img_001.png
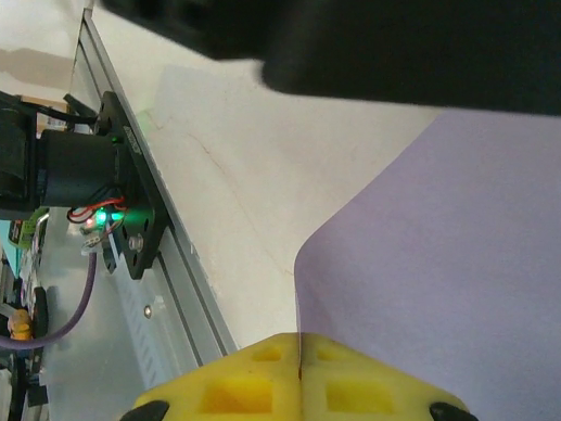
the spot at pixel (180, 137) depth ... 29.2 centimetres
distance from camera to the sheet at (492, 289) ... 11.3 centimetres
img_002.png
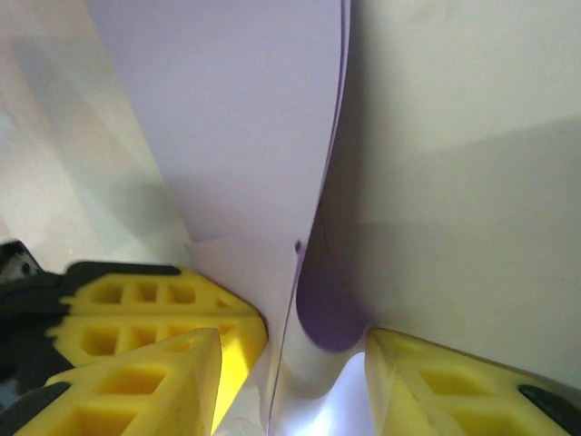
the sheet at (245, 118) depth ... 9.5 centimetres
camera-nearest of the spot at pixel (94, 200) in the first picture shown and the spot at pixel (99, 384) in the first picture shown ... The spot at pixel (94, 200) in the first picture shown
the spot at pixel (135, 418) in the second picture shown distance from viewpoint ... 5.5 centimetres
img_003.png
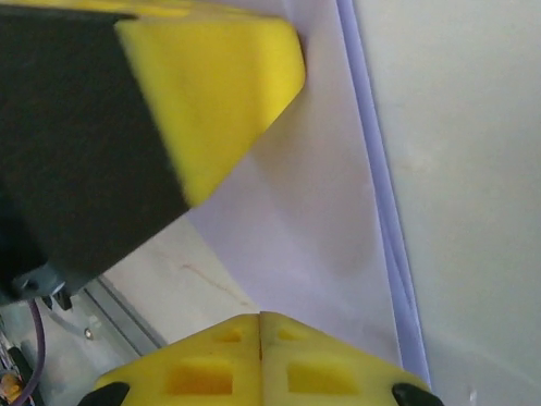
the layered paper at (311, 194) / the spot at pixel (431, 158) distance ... 3.4 centimetres
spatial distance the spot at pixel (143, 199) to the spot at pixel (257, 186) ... 5.0 centimetres
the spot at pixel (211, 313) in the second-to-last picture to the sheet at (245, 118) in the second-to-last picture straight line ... 6.8 centimetres
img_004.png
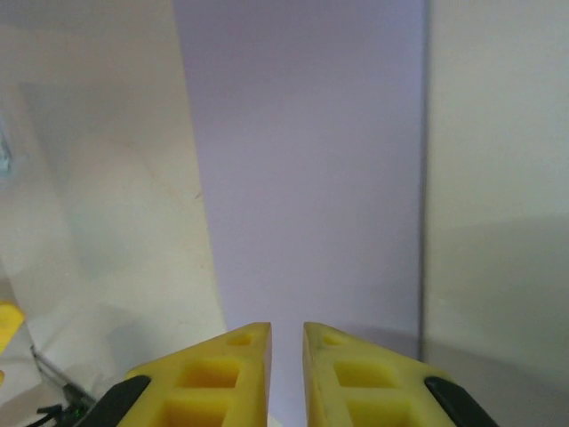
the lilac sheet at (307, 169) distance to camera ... 11.7 centimetres
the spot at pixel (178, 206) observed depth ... 17.6 centimetres
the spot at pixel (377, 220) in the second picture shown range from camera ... 7.9 centimetres
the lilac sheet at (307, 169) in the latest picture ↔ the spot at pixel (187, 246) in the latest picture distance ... 9.2 centimetres
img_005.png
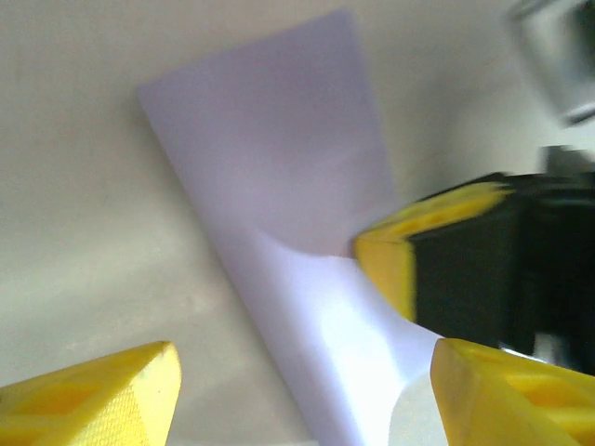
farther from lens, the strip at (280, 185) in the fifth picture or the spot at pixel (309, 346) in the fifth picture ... The spot at pixel (309, 346) in the fifth picture
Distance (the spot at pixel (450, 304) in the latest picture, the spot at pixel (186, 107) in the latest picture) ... 11.7 centimetres
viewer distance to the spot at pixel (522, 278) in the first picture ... 10.7 centimetres
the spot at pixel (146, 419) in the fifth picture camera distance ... 7.7 centimetres
